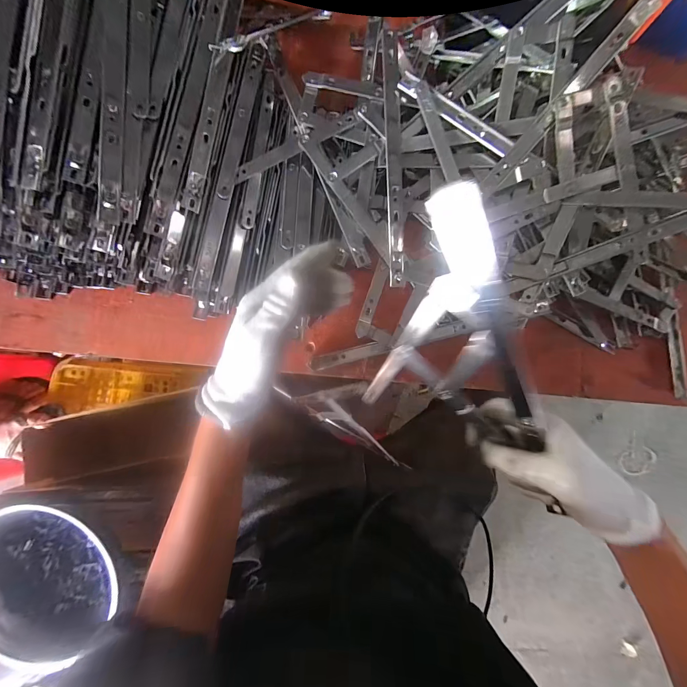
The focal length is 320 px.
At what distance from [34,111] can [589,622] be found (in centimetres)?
168.8

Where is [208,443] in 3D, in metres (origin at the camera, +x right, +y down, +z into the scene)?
(-0.116, 0.086, 0.274)

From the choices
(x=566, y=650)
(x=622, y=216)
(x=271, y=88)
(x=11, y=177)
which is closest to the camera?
(x=11, y=177)

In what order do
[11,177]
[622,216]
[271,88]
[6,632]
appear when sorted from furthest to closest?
[6,632], [271,88], [622,216], [11,177]

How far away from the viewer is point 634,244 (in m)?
0.341

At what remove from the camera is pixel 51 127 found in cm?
31.8

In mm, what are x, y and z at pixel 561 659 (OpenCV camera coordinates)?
(707, 1026, 1019)

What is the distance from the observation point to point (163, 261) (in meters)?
0.364

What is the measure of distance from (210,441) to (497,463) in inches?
9.61

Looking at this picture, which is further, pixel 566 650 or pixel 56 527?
pixel 566 650

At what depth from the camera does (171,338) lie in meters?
0.416

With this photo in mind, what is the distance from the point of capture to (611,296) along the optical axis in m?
0.427

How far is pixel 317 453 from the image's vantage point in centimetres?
53.8

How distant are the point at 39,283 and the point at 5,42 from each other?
23.9 cm

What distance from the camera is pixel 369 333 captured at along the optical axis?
1.313ft

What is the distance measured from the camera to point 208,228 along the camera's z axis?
1.232 ft

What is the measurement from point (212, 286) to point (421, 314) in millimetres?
251

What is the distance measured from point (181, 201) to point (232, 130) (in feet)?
0.344

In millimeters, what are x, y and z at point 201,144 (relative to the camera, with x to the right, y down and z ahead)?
(-161, -225, 363)

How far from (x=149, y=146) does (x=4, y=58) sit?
0.429ft

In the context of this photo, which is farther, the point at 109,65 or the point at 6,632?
the point at 6,632

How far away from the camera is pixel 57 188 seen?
325mm

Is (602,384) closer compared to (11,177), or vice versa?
(11,177)
